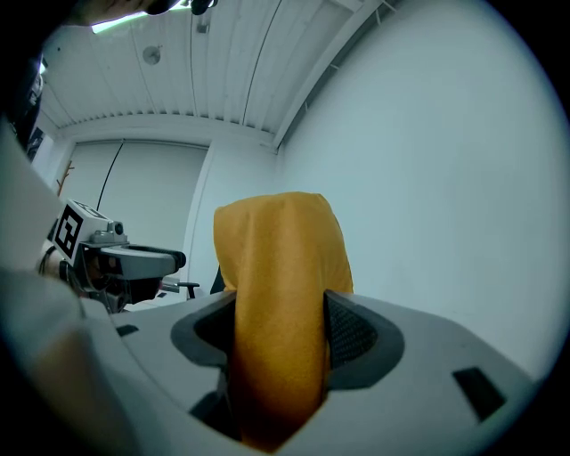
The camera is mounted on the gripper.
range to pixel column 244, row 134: 173 cm
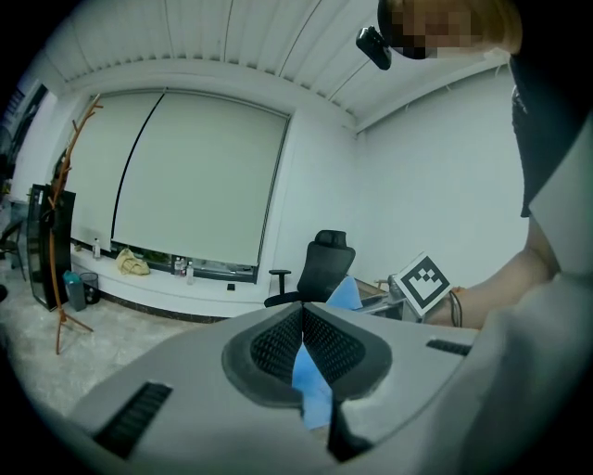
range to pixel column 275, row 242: 136 cm
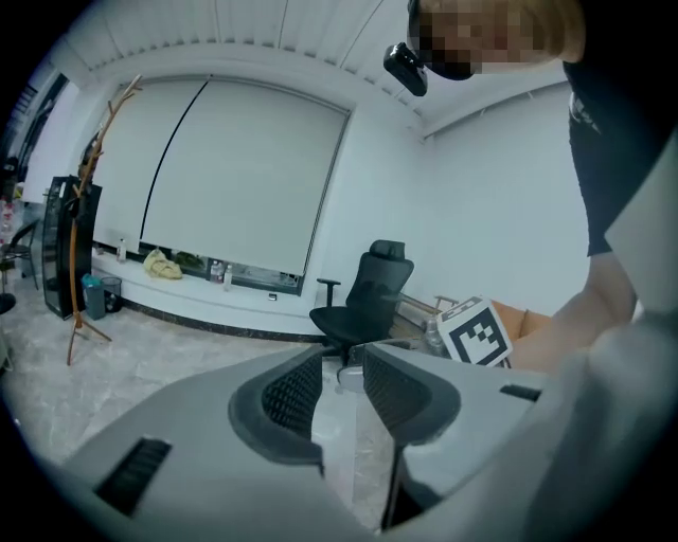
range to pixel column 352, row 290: 146 cm
